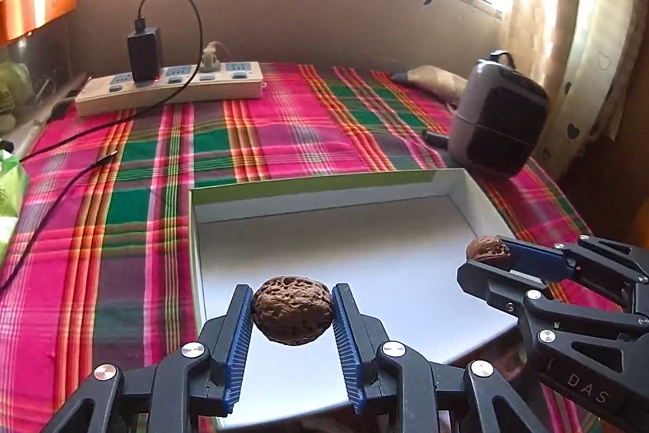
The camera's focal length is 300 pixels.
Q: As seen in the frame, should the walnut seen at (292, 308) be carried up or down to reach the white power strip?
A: up
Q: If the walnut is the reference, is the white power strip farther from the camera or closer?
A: farther
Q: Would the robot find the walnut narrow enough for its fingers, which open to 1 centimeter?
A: no
